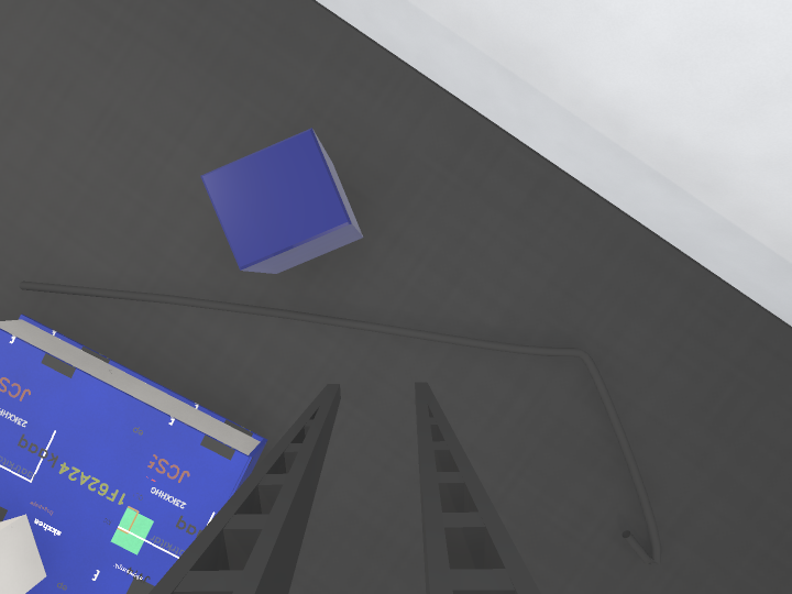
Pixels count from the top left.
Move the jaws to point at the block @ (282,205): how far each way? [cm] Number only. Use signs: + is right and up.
[-3.5, 6.0]

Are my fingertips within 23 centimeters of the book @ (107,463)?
yep

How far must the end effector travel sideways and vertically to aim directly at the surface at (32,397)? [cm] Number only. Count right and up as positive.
[-15.1, -2.1]

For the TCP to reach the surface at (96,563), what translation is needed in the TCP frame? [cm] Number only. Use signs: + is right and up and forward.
[-12.4, -9.1, 1.4]

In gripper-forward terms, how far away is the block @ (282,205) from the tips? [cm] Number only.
2.5

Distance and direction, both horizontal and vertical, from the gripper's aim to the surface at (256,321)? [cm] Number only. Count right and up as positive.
[-6.1, 0.6]

